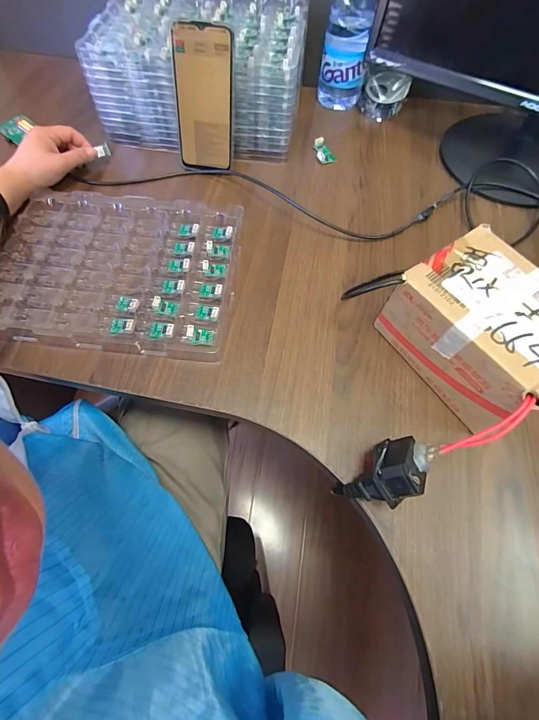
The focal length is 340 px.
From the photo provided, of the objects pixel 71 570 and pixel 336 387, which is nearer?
pixel 71 570

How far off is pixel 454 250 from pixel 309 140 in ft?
1.091

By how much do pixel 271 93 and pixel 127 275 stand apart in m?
0.291

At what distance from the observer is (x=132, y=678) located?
0.167 m

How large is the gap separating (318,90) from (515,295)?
49.5 cm

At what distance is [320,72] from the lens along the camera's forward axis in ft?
1.688

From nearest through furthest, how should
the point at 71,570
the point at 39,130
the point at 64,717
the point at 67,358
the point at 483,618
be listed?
the point at 64,717, the point at 71,570, the point at 483,618, the point at 67,358, the point at 39,130

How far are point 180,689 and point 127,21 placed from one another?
0.672 m

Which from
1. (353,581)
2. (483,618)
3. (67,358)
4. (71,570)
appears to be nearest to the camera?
(71,570)

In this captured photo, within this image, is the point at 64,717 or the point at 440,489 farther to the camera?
the point at 440,489

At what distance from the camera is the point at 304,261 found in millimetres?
416

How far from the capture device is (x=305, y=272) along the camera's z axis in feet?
1.345

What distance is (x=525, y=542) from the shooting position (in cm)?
31.5

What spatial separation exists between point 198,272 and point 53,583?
309mm

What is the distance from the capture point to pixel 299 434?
0.337m

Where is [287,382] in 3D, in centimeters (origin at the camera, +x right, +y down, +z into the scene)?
(1.7, 2.0, 35.7)

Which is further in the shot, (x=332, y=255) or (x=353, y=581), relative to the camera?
(x=353, y=581)

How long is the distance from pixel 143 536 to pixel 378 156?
0.570 m

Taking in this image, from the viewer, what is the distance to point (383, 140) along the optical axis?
1.726 feet

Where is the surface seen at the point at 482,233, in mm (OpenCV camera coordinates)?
(195, -119, 319)

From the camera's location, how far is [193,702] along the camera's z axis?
172mm

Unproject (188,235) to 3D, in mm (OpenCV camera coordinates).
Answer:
(-103, -159, 413)

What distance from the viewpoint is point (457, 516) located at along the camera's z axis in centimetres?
31.6
